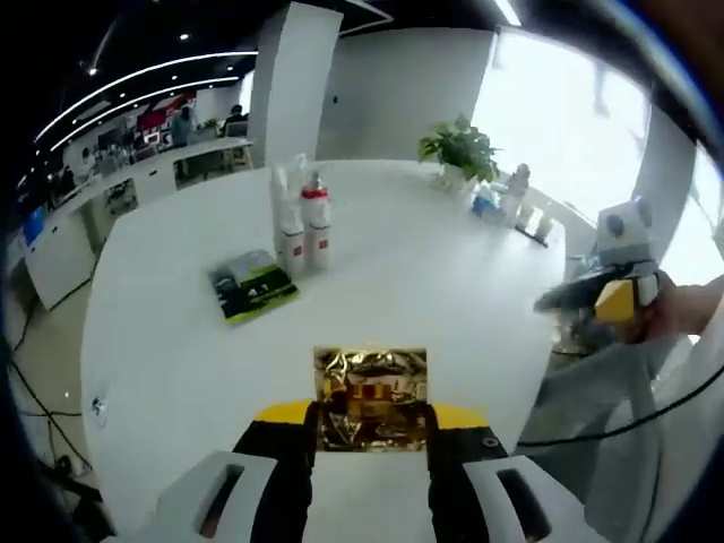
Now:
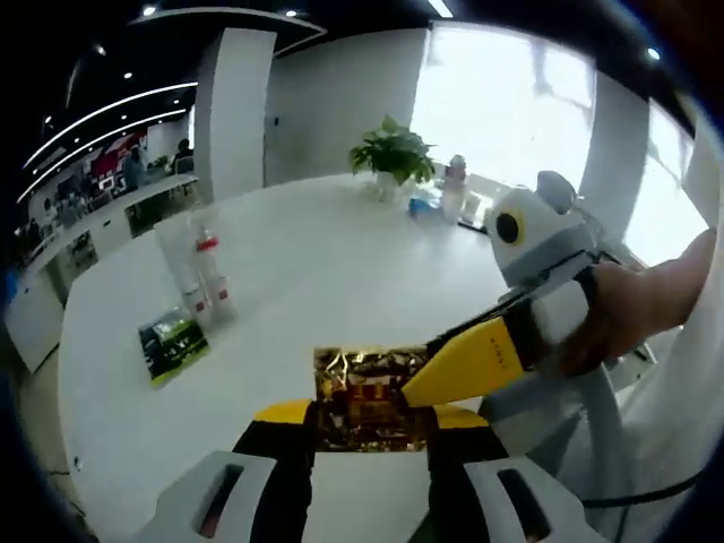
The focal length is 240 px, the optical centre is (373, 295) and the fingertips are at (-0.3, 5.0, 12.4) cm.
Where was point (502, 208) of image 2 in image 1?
[613, 211]
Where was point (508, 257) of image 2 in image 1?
[611, 245]
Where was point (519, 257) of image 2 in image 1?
[619, 248]
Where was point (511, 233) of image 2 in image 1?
[618, 229]
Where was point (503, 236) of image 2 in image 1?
[612, 231]
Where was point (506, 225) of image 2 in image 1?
[615, 223]
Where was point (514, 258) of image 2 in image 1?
[615, 247]
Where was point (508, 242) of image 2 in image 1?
[614, 235]
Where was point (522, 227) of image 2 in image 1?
[624, 228]
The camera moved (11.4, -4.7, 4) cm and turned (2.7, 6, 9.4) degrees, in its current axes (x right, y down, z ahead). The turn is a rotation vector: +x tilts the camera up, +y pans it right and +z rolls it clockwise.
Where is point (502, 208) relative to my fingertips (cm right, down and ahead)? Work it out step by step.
Same point in image 1: (613, 211)
Lens distortion: too large to triangulate
Estimated depth: about 14.7 cm
Right of the camera: about 9.4 cm
Down from the camera: about -6.3 cm
From the fingertips = (right, down, depth) - fingertips = (9.4, -6.3, 14.7) - (-0.3, 5.0, 12.4) = (9.7, -11.3, 2.3) cm
Would the fingertips close on that exact spot? no
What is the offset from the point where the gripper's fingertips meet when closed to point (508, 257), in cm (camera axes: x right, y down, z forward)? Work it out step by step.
Same point in image 1: (611, 245)
Lens distortion: too large to triangulate
Estimated depth: about 15.4 cm
Right of the camera: about 9.9 cm
Down from the camera: about -2.8 cm
From the fingertips = (right, down, depth) - fingertips = (9.9, -2.8, 15.4) - (-0.3, 5.0, 12.4) = (10.2, -7.8, 3.0) cm
Would the fingertips close on that exact spot? no
